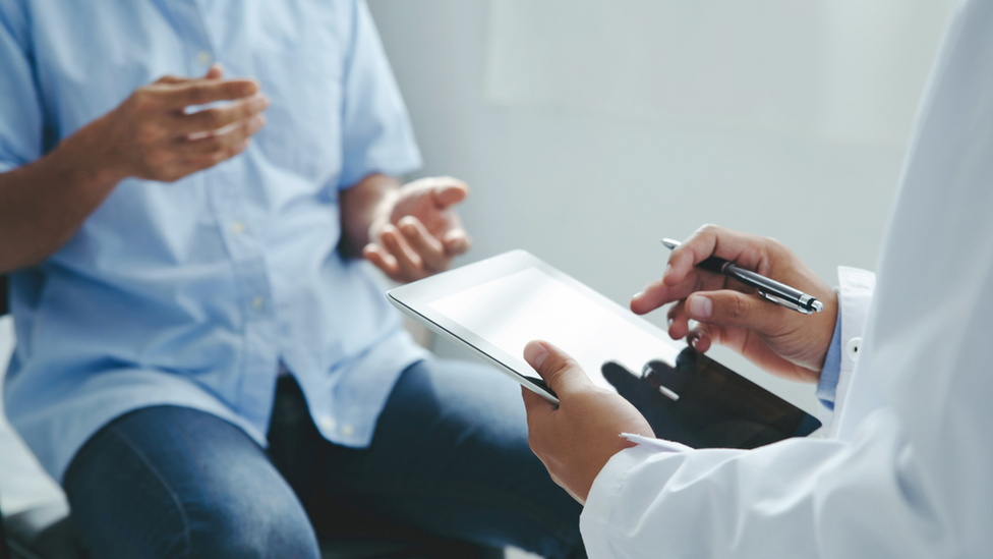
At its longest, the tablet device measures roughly 0.271 meters.
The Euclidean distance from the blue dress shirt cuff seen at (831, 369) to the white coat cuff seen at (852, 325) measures 0.034 meters.
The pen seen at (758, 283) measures 0.010 meters across.
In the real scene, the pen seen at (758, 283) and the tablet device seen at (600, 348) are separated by 0.106 meters, point to point.
